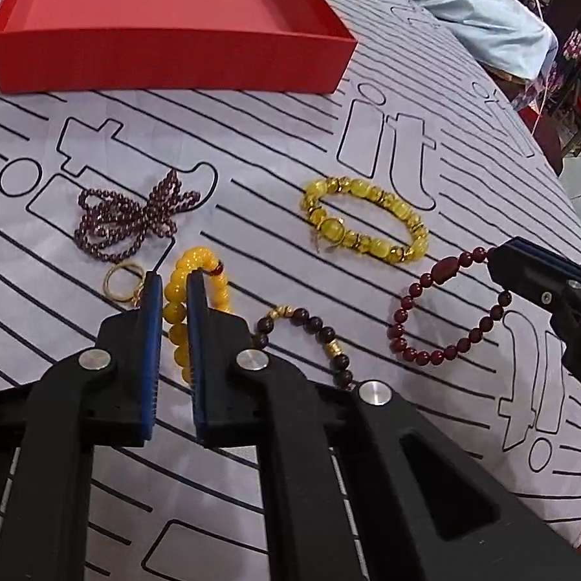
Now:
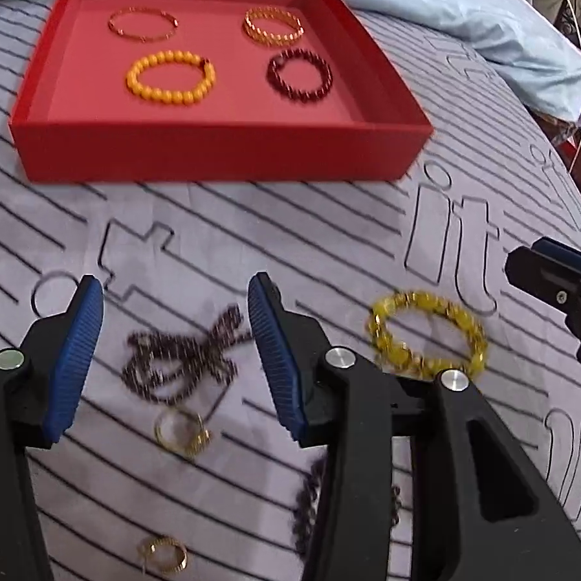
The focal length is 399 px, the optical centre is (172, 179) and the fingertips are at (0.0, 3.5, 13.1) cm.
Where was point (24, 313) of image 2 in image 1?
out of view
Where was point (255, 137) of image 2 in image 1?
[191, 43]
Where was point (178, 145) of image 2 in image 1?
[126, 51]
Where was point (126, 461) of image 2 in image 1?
[77, 317]
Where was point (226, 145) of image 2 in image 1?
[167, 51]
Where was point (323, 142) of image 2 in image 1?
[254, 50]
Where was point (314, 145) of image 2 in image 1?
[247, 53]
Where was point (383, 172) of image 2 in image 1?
[316, 86]
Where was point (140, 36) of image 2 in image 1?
out of view
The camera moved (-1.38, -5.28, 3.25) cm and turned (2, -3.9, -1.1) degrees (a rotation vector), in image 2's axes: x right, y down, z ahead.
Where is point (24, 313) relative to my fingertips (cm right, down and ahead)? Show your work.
Match in image 1: out of view, so can't triangulate
Depth: about 17.6 cm
Right of the camera: about -7.2 cm
Down from the camera: about 6.5 cm
Offset = (right, down, depth) - fingertips = (-7.2, 6.5, 17.6) - (0.0, 3.5, 13.1) = (-7.2, 3.0, 4.5) cm
Between the fingers? no
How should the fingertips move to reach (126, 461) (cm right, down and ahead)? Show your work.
Match in image 1: (77, 317)
Lens distortion: too large to triangulate
Depth: about 13.7 cm
Right of the camera: about -2.0 cm
Down from the camera: about 12.0 cm
Offset = (right, down, depth) - fingertips = (-2.0, 12.0, 13.7) - (0.0, 3.5, 13.1) = (-2.0, 8.5, 0.6) cm
Between the fingers? no
